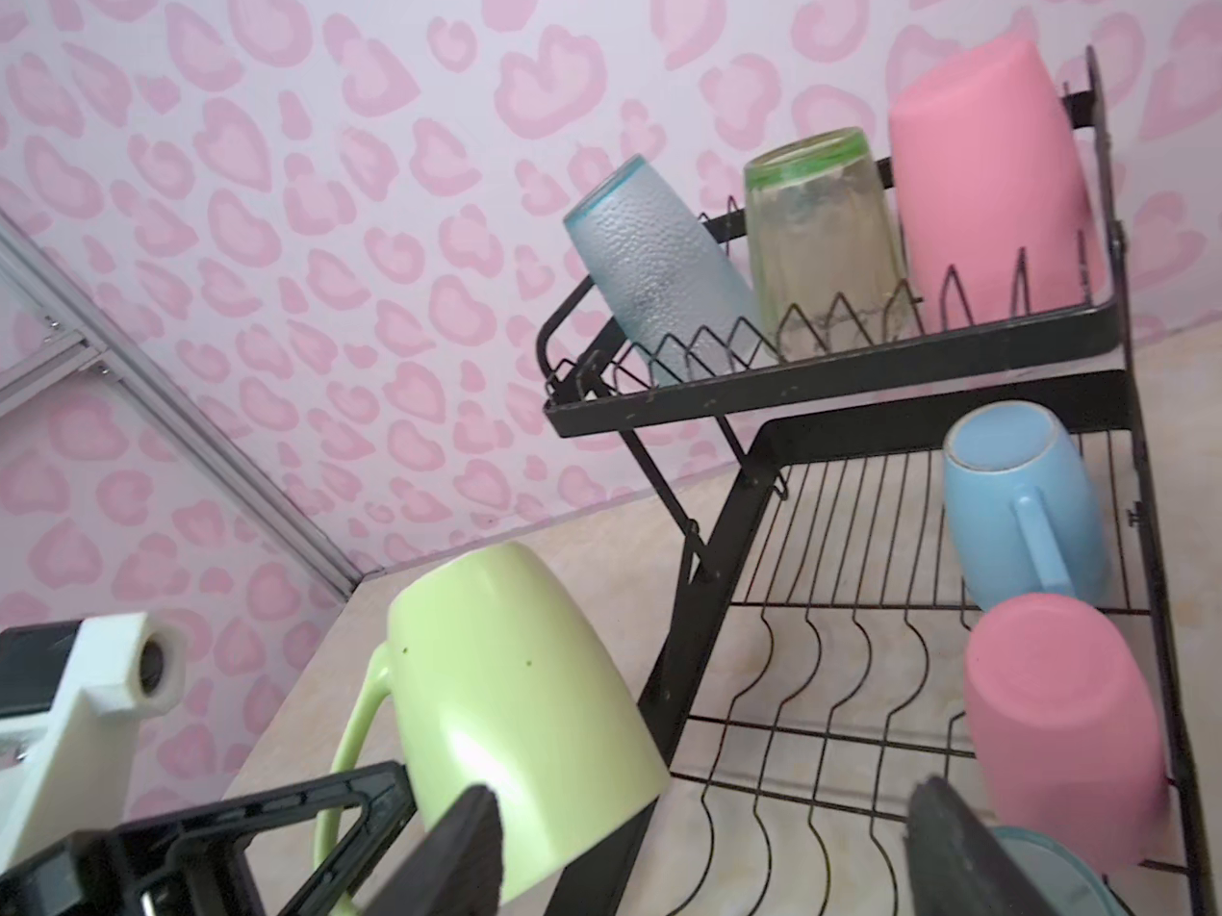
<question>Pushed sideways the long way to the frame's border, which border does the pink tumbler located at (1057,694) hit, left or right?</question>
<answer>Left.</answer>
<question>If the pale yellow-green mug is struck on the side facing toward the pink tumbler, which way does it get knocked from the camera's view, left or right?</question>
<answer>Left.</answer>
